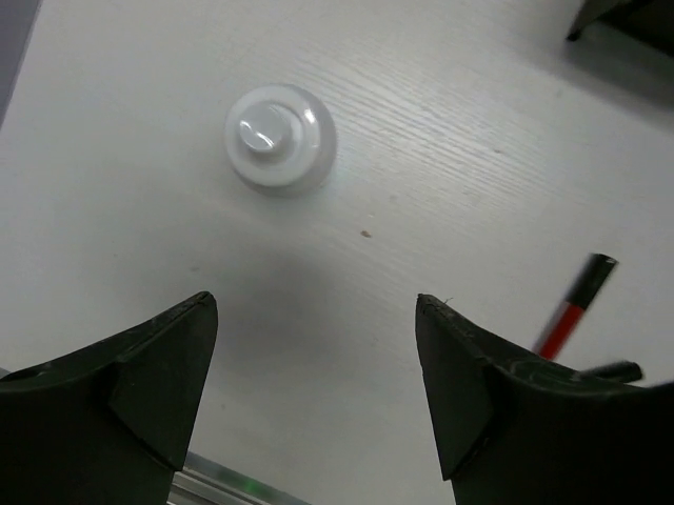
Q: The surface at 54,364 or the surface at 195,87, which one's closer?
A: the surface at 54,364
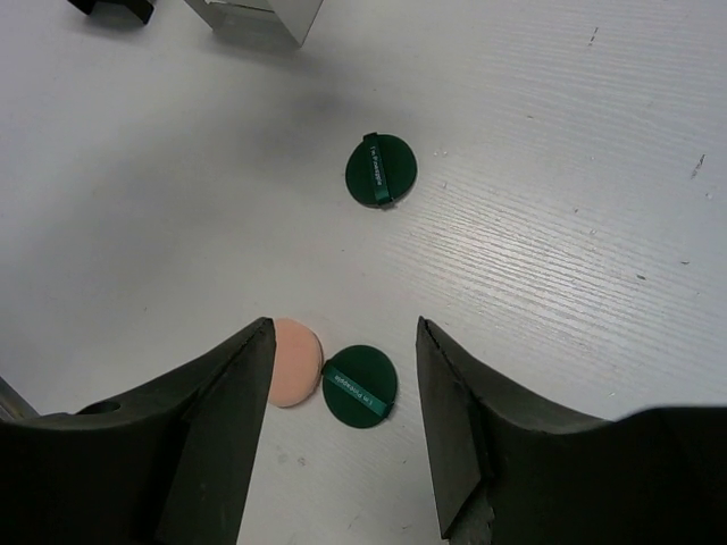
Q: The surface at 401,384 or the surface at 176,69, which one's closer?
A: the surface at 401,384
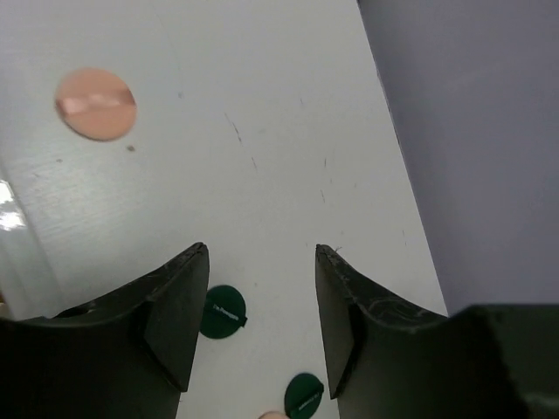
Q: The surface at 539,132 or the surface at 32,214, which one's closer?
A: the surface at 32,214
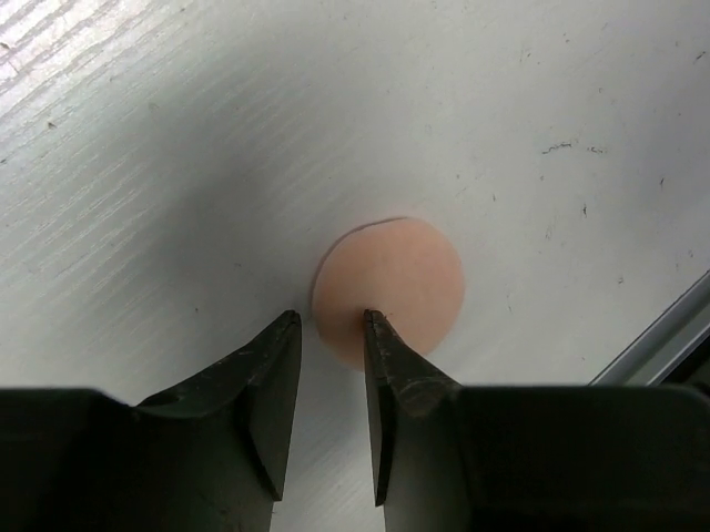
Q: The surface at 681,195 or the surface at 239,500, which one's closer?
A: the surface at 239,500
